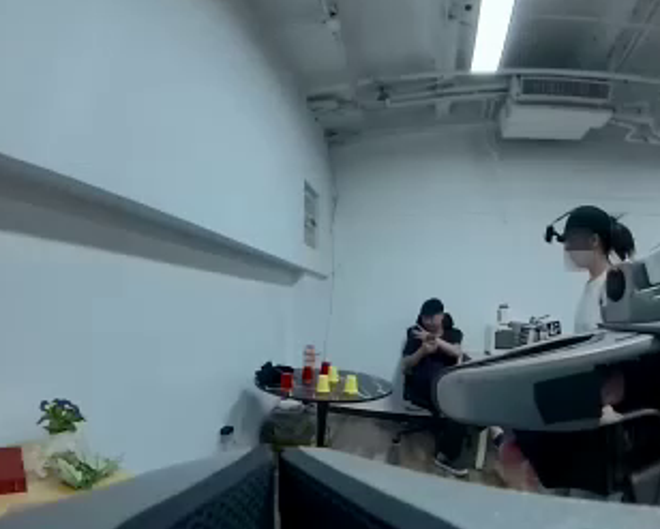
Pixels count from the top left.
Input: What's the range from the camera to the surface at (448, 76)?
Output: 99.9 in
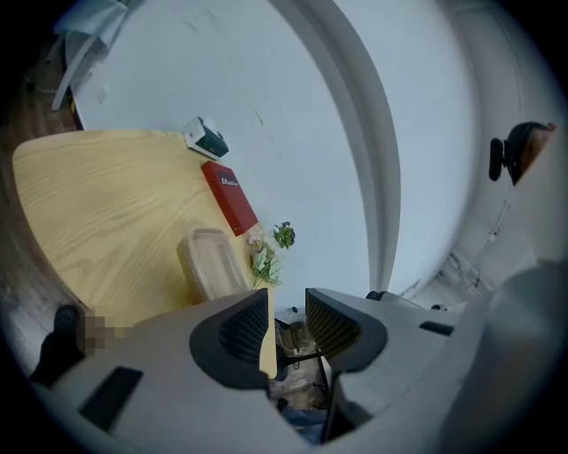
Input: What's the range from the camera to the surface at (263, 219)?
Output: 27.6 in
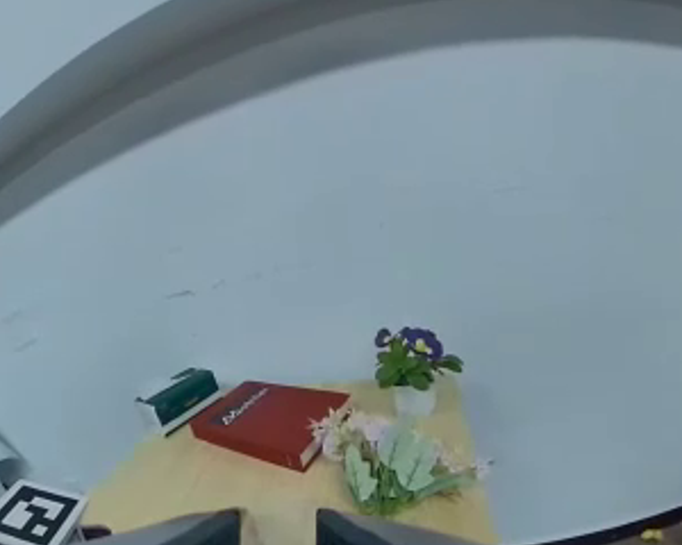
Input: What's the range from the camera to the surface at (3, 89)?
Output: 19.0 in
